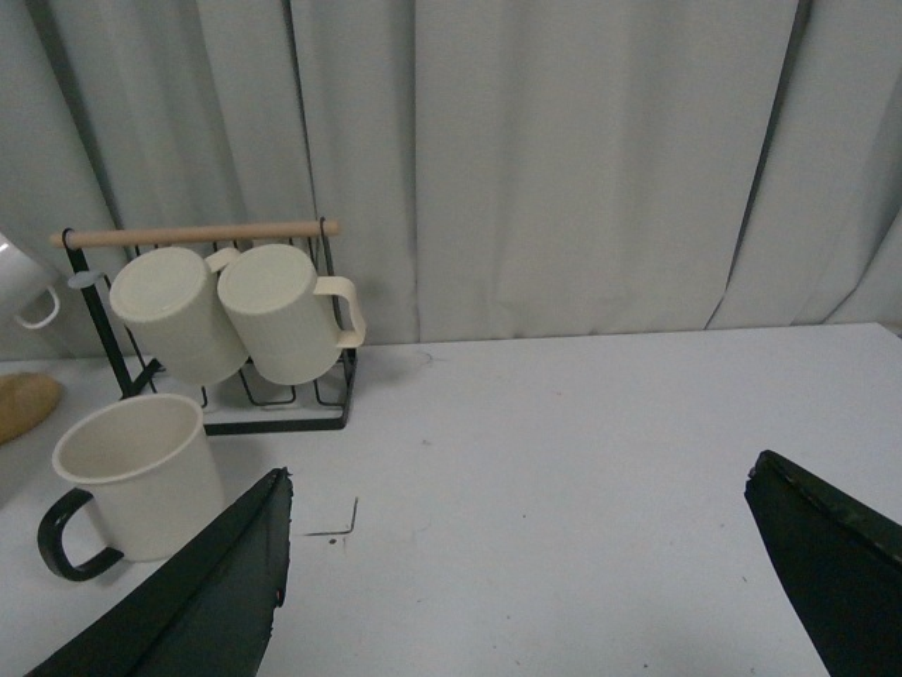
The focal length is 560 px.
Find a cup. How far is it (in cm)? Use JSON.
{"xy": [136, 487], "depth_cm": 35.2}
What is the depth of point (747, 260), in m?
0.594
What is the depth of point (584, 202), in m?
0.549
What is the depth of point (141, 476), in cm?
35.0
